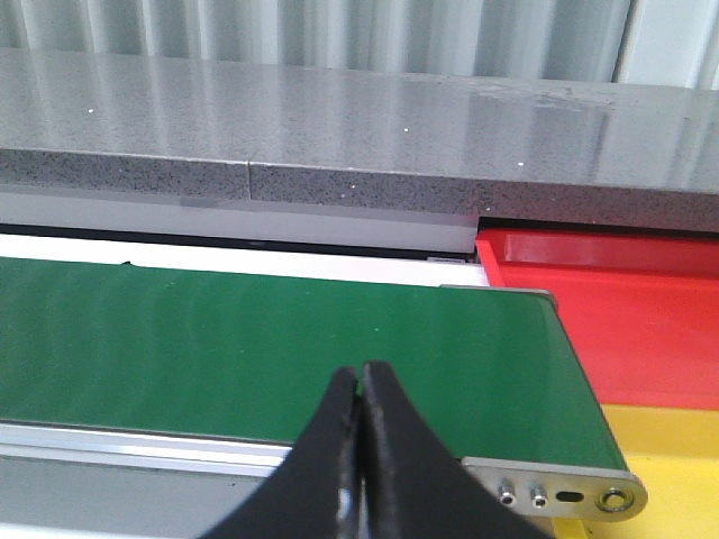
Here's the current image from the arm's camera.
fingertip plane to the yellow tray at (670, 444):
17.8 cm.
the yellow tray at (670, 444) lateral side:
Right.
